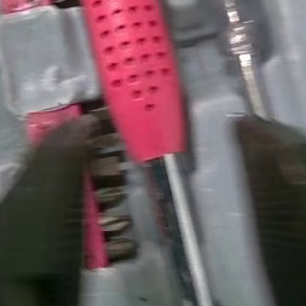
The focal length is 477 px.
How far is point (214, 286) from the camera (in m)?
0.130
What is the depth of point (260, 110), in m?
0.133
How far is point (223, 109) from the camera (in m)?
0.136
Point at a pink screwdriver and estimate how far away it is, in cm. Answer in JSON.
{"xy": [120, 7], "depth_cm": 13.7}
